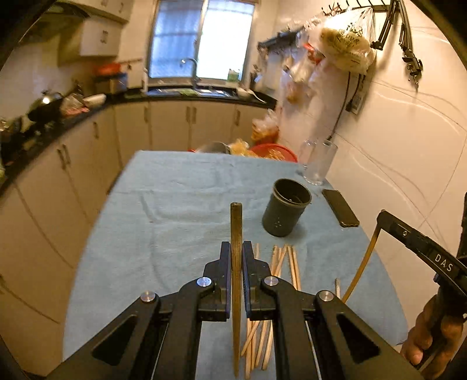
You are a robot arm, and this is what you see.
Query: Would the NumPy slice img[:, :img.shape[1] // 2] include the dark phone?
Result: no
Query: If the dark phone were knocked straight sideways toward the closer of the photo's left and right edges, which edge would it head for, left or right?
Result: right
